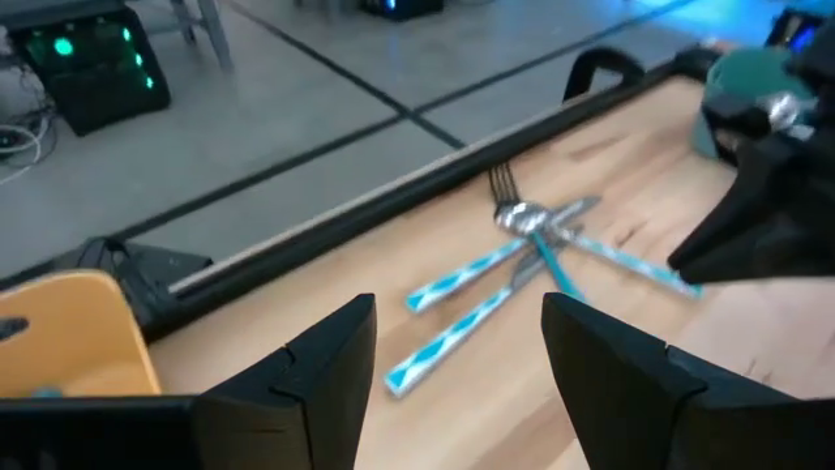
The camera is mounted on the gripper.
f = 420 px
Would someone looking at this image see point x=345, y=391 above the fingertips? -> No.
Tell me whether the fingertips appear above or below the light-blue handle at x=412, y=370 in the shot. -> In the shot, the fingertips are above the light-blue handle at x=412, y=370.
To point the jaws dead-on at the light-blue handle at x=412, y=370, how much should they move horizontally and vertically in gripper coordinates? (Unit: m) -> Move the gripper 0.016 m to the left and 0.119 m down.
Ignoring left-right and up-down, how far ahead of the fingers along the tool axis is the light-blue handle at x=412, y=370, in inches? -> Around 5.2 in forward.
